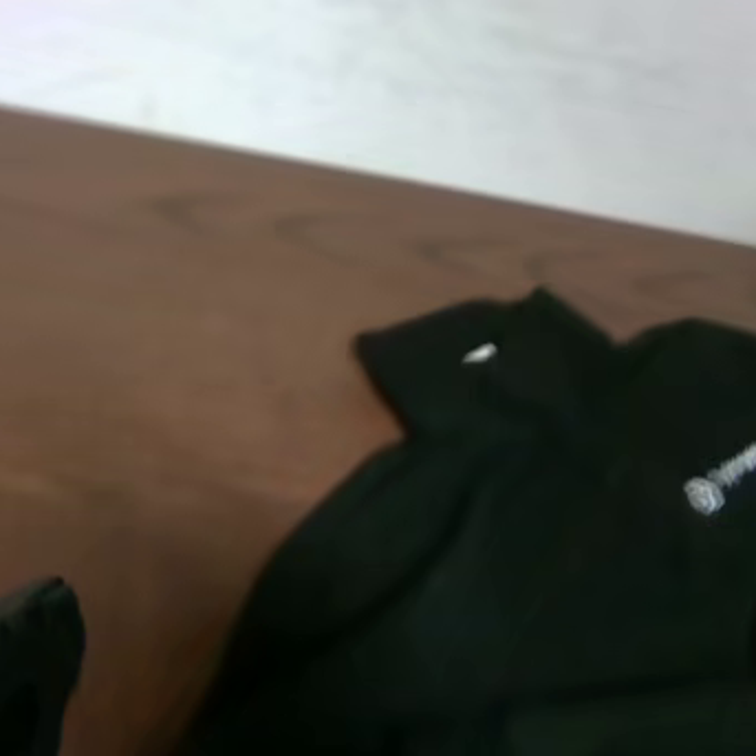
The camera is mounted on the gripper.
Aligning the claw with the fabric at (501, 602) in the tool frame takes 4 centimetres right and 19 centimetres down.
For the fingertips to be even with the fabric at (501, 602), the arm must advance 20 centimetres.
